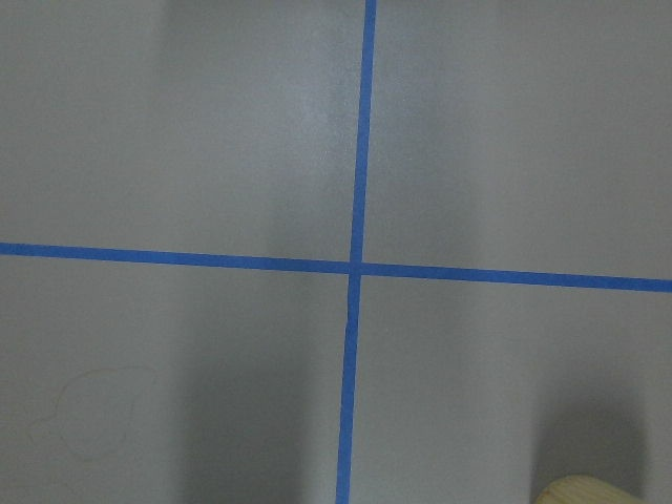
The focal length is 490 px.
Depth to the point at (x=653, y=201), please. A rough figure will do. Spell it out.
Four hundred one millimetres.
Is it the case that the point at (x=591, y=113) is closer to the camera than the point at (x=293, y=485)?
No.
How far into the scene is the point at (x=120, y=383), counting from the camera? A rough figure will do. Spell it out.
Three hundred eighty-one millimetres.
